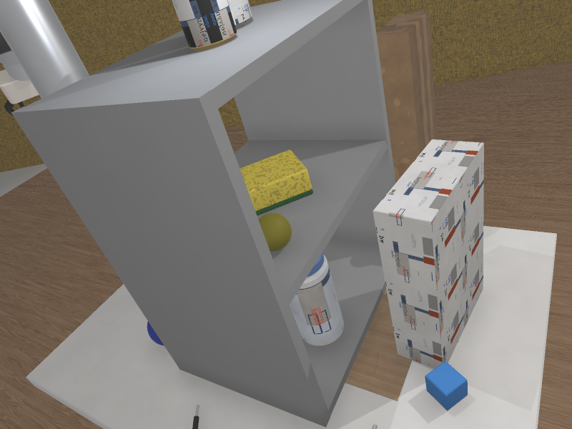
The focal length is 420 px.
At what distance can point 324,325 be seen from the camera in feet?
1.90

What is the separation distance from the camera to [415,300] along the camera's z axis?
48.9cm

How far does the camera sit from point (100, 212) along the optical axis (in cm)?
46.0

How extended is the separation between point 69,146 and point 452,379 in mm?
494

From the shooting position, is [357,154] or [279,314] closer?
[279,314]

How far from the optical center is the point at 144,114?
32.4 cm

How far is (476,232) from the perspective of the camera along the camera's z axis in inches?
21.40

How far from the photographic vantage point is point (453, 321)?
535mm

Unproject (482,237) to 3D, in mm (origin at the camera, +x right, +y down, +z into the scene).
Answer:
(269, 31, 572)

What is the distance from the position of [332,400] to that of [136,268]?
29.9cm

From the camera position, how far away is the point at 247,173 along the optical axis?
562 mm

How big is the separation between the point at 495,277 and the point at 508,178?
1984 millimetres

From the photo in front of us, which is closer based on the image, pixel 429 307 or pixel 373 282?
pixel 429 307

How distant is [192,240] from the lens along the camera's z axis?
1.324ft

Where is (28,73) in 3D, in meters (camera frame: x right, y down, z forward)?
(-0.384, -0.211, 0.623)

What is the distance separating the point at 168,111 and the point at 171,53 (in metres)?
0.19

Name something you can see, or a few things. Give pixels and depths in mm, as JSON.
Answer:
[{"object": "box", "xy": [433, 248], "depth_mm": 425}, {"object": "ball", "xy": [275, 230], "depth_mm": 445}, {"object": "cube", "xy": [446, 385], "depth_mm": 492}, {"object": "sponge", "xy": [276, 181], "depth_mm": 525}]

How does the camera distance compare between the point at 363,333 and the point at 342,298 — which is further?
the point at 342,298
